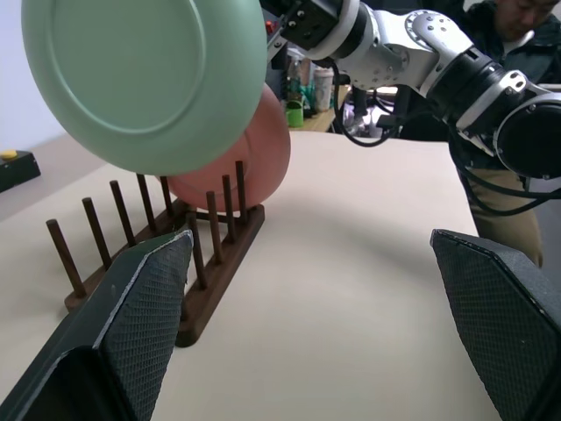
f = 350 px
[request] please estimate depth for point [74, 117]
Answer in a sentence.
[reply] In camera coordinates, point [74, 117] has a depth of 21.6 cm.
[request] What's the depth of the person in this frame? Answer in a sentence.
[reply] The person lies at roughly 94.8 cm from the camera.
[request] At what distance from the camera does point [471, 46] appear? Answer in a sentence.
[reply] Point [471, 46] sits 29.2 cm from the camera.
